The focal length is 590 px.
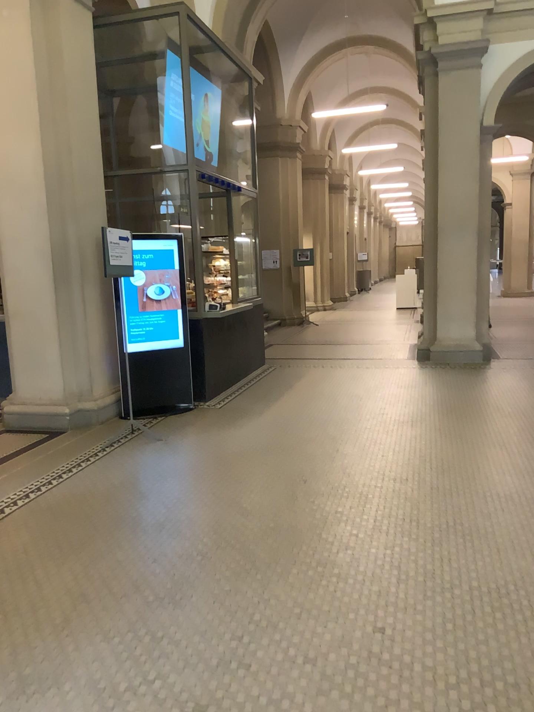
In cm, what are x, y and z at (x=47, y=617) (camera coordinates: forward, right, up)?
(256, -95, -114)

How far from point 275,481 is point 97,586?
153cm

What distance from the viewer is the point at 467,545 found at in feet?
9.98

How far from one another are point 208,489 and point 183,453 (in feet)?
2.66

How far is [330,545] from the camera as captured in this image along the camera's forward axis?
10.2 ft

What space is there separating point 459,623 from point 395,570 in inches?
18.2

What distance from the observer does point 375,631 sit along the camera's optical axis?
237 cm

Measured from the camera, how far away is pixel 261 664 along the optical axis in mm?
2205

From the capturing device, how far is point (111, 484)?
13.4 feet

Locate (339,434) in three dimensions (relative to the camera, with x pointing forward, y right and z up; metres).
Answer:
(4.98, 0.60, -0.67)

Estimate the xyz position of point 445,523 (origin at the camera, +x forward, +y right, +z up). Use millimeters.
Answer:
(3305, 987, -943)

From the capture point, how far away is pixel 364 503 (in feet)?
11.9

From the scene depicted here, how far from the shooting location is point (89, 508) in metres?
3.67

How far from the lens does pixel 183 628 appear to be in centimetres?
243

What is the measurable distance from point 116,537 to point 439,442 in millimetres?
2592

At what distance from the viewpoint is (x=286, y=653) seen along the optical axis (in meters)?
2.26

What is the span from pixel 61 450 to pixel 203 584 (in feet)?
8.30
